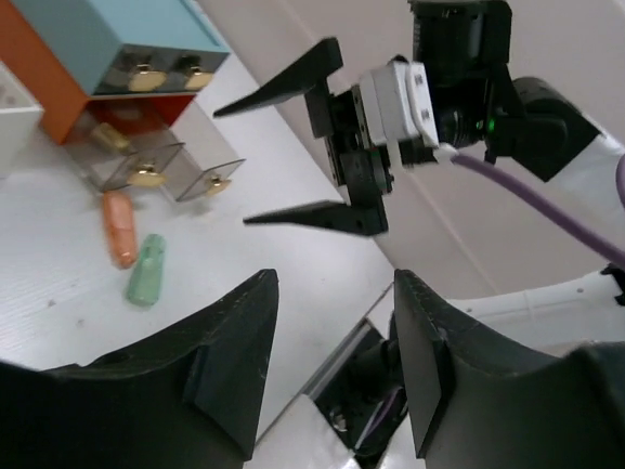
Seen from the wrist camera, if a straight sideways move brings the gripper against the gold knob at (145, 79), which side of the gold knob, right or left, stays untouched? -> left
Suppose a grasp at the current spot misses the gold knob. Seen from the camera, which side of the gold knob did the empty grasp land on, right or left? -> right
